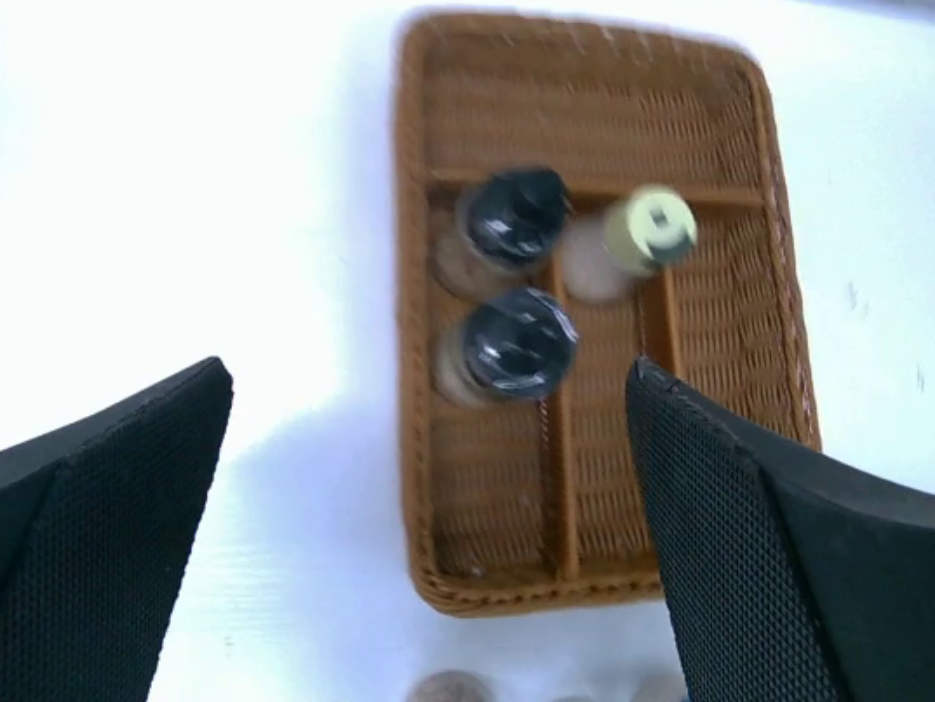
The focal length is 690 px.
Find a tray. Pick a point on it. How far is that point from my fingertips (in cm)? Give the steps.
Where the fingertips would meet: pixel (423, 367), depth ≈ 14.9 cm
Tray: pixel (523, 493), depth ≈ 47.3 cm
Forward = object depth − fingertip depth = 47.3 − 14.9 = 32.4 cm
Right of the fingertips ≈ 5.6 cm
Down from the fingertips ≈ 12.4 cm
Total distance = √(forward² + right² + down²) = √(32.4² + 5.6² + 12.4²) = 35.1 cm
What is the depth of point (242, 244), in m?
0.468
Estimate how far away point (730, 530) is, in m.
0.091
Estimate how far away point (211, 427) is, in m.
0.137
